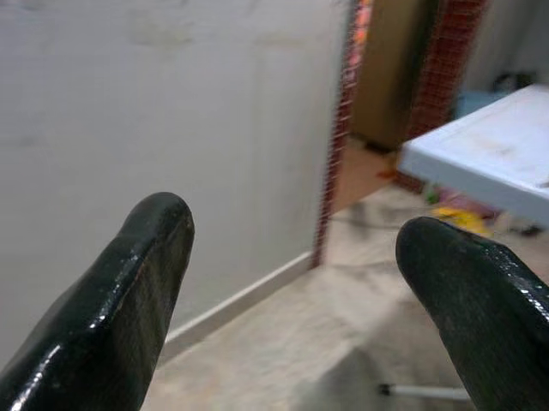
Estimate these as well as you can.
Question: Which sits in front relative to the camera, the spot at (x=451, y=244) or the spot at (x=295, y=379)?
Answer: The spot at (x=451, y=244) is closer to the camera.

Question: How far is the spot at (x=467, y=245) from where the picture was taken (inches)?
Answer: 3.0 inches from the camera.

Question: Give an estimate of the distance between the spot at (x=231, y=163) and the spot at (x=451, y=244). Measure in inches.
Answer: That's roughly 31.1 inches.

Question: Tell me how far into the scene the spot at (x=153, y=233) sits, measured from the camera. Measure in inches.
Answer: Somewhere near 3.0 inches.

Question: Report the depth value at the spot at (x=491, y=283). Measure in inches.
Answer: 2.7 inches from the camera.

